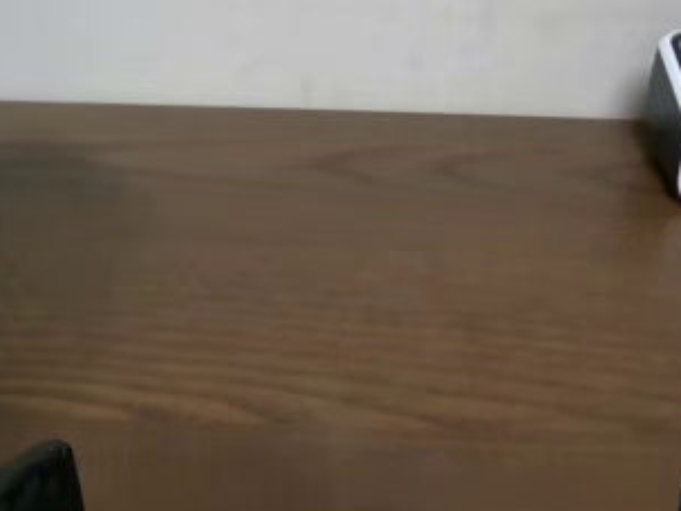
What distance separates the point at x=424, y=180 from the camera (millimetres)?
505 millimetres

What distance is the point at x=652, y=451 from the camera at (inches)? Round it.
12 inches

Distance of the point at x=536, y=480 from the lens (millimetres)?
297 millimetres

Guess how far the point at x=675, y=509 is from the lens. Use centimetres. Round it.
28 centimetres

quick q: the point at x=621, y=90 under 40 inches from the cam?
yes

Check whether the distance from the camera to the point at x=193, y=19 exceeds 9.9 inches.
yes

